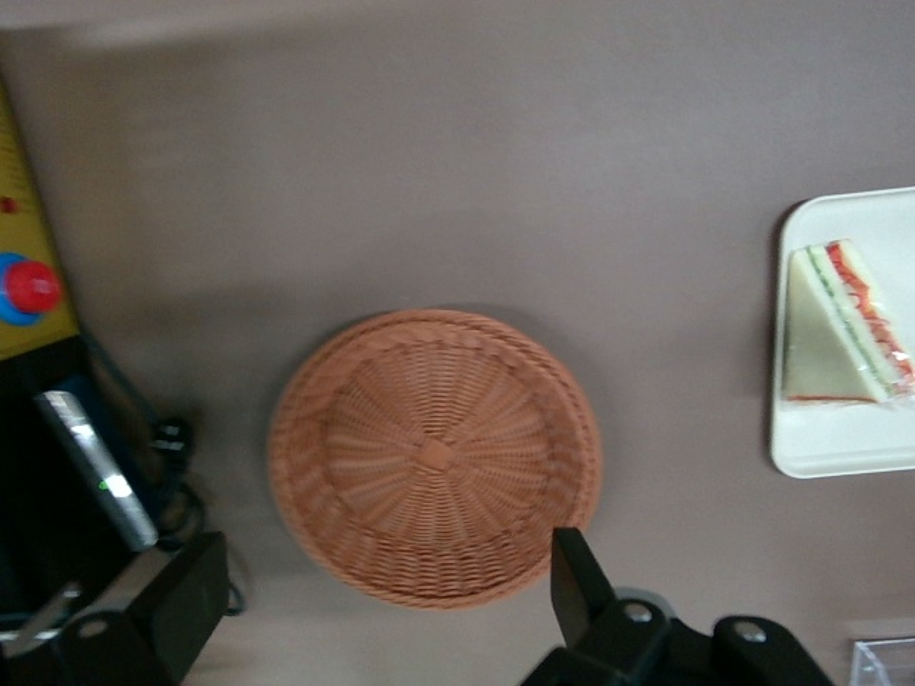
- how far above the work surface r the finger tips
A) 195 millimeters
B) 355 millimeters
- B
